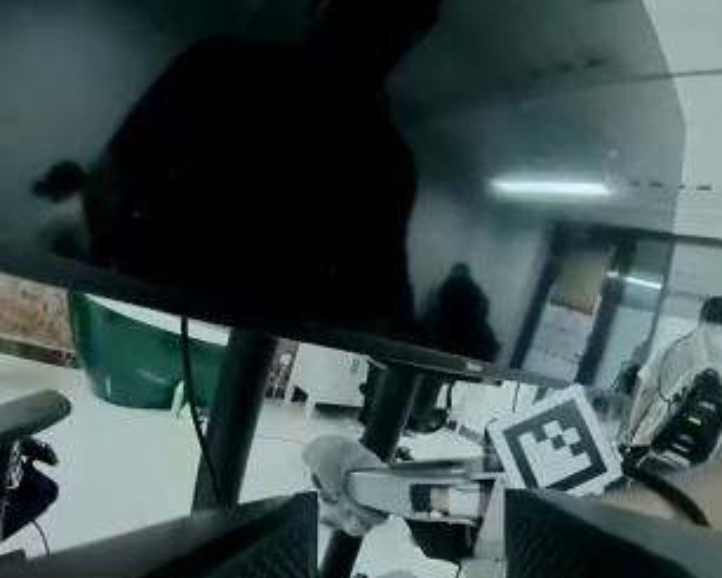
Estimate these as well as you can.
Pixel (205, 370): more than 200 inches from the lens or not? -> No.
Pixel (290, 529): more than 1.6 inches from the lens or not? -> Yes.
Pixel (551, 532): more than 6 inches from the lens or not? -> No.
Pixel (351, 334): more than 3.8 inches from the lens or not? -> Yes.
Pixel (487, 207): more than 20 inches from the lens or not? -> No.
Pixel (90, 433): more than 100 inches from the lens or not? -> No.
